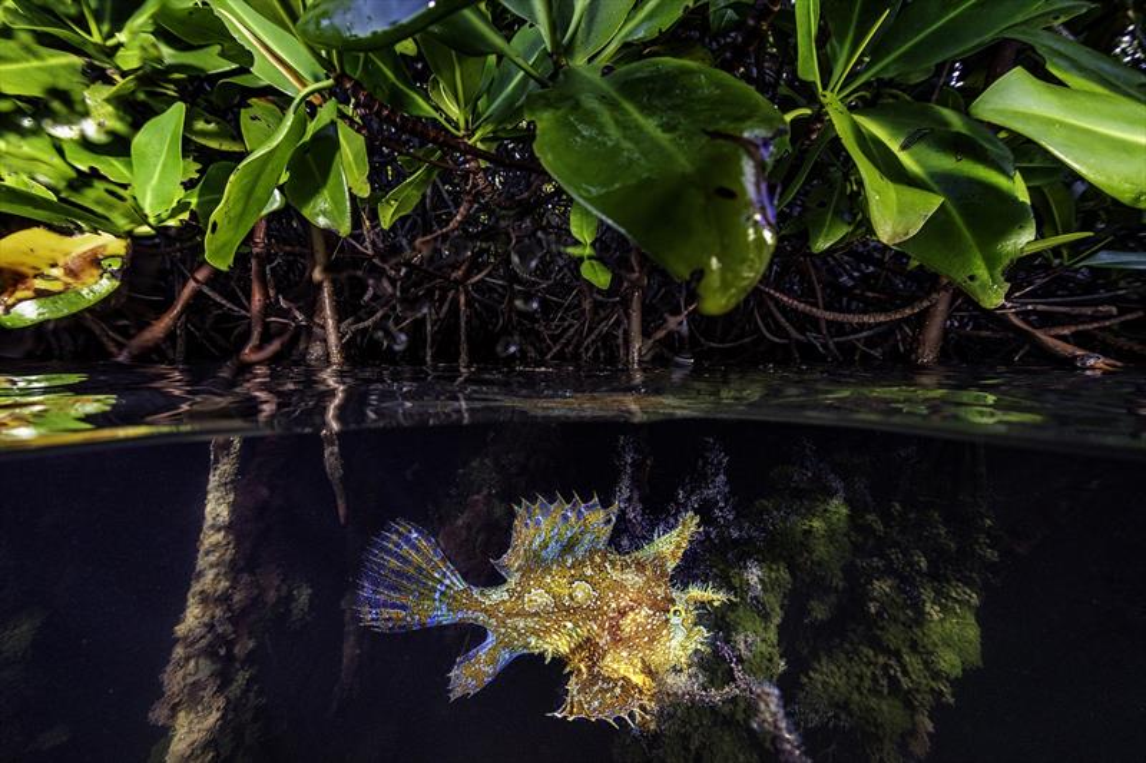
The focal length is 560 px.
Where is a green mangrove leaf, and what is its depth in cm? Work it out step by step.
Position in the image: (663, 165)
Edge pixels: (569, 67), (764, 265)
Size in the image = √((764 - 569)² + (265 - 67)²) = 278 px
Physical size ≈ 10.0 cm
Distance from the camera = focal length × physical size / size in the image = 560 × 10.0 / 278 = 20.1 cm
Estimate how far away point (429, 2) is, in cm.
20.9
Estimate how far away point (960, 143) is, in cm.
27.7
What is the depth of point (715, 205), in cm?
18.6
